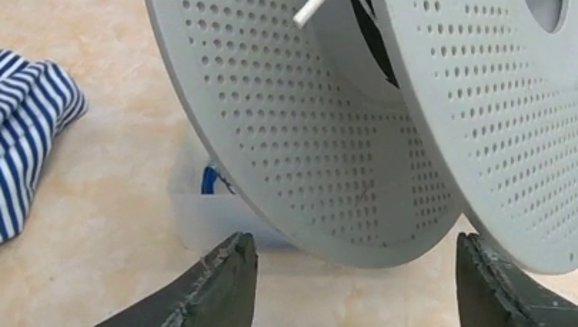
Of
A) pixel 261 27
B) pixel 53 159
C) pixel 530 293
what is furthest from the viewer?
pixel 53 159

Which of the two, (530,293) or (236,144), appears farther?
(236,144)

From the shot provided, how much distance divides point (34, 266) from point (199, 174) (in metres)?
0.133

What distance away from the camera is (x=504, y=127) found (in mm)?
146

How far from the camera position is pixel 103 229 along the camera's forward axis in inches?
18.32

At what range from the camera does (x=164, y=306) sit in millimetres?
99

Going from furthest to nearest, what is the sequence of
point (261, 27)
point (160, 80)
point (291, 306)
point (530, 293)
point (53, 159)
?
point (160, 80) > point (53, 159) > point (291, 306) > point (261, 27) > point (530, 293)

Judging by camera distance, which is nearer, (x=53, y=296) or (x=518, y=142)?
(x=518, y=142)

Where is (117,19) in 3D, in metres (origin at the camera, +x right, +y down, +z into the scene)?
(-0.180, -0.153, 0.679)

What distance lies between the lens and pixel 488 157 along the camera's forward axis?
0.455 ft

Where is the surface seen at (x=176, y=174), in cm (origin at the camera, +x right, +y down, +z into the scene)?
(-8.7, 0.9, 50.0)

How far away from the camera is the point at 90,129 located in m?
0.548

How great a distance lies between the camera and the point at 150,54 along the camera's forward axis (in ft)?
2.045

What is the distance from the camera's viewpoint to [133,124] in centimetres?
54.9

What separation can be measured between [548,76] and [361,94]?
0.060 metres

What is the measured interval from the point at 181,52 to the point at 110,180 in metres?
0.367

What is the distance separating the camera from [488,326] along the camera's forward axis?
10.8 centimetres

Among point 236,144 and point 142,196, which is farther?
point 142,196

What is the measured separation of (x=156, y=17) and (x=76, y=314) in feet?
1.026

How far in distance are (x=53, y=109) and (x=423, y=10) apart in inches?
17.81

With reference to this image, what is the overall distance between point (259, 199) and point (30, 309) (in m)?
0.309

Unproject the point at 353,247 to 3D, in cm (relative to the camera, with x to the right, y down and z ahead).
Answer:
(2.1, 2.7, 19.4)

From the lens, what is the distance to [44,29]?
0.671 metres
